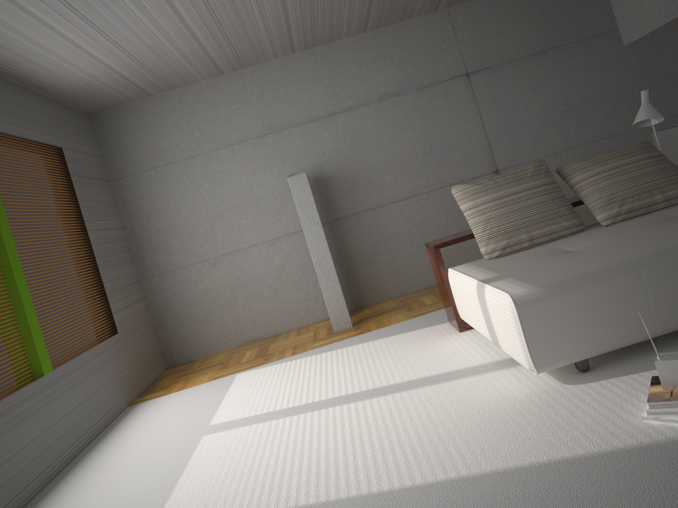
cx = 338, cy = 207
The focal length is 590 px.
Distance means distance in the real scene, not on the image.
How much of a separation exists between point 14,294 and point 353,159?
3904 millimetres

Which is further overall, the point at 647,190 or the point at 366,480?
the point at 647,190

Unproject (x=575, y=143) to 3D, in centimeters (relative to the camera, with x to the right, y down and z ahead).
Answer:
(284, -76, 705)

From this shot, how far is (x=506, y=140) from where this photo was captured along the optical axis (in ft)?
23.1

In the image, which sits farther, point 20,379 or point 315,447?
point 20,379

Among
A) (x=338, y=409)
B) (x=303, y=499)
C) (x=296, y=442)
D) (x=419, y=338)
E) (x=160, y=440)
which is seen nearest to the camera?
(x=303, y=499)

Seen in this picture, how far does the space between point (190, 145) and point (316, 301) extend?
2384 millimetres

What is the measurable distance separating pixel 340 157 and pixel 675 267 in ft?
14.5

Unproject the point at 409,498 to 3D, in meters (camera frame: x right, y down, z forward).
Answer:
(0.28, 1.18, 2.36)

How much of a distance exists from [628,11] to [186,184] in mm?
5135

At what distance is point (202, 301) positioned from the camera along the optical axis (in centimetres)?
692

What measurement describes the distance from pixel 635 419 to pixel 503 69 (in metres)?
5.31

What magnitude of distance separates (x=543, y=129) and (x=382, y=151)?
6.45 feet

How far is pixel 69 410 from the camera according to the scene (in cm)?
448

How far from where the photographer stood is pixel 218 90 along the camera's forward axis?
22.8ft

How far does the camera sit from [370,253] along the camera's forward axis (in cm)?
697

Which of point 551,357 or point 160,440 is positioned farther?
point 160,440

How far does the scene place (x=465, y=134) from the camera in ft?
23.0

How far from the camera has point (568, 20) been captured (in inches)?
278

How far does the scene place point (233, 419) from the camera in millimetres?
4143

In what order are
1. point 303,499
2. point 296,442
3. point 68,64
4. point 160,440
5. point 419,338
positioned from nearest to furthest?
point 303,499
point 296,442
point 160,440
point 419,338
point 68,64

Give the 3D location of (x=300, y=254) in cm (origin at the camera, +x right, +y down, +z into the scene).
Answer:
(-46, 57, 695)

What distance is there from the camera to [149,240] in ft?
22.7
